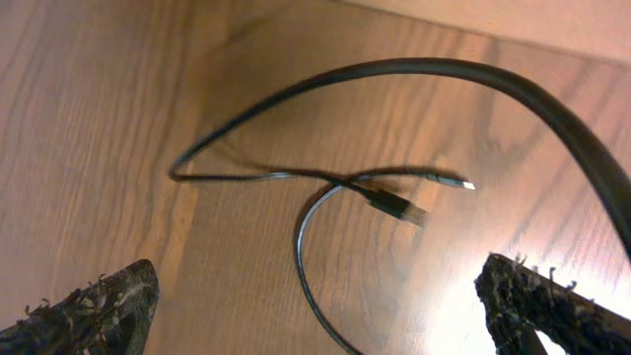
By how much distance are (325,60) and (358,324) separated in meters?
0.213

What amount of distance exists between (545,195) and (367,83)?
154 mm

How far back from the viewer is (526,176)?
0.756 ft

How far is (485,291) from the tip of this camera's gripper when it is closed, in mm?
50

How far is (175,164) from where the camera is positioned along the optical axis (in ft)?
0.935

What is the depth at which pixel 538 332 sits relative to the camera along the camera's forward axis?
72mm

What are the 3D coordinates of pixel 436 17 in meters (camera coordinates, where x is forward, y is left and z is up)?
(0.240, -0.093, 0.120)

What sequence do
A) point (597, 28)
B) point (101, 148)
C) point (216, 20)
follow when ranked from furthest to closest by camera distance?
point (101, 148) > point (216, 20) > point (597, 28)

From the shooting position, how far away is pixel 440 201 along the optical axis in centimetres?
24.2

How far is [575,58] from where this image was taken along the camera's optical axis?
22.6cm

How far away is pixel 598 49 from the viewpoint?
219mm

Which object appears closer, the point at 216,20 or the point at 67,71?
the point at 216,20

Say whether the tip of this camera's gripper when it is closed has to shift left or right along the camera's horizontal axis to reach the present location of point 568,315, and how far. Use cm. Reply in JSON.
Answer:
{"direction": "right", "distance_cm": 5.2}

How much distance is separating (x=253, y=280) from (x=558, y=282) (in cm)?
22.8

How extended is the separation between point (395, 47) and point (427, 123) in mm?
65

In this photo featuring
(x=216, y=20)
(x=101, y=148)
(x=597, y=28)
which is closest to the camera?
(x=597, y=28)

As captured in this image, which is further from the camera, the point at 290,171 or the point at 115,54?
the point at 115,54

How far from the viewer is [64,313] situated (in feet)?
0.216

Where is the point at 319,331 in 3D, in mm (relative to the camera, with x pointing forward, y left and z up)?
(257, -6, -126)

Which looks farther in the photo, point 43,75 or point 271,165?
point 43,75

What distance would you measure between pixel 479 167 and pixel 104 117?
0.331 m

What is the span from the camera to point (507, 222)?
0.762ft

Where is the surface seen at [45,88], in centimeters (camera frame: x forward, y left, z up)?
(31.4, 26.5, 8.7)

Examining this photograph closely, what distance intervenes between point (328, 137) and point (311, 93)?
4.0cm

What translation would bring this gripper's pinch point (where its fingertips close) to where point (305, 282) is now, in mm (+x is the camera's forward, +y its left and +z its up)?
(164, 6, -51)

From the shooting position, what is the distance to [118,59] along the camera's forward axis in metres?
0.299

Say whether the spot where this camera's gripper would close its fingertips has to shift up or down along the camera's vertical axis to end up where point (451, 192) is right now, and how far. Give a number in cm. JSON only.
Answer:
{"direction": "up", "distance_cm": 2.2}
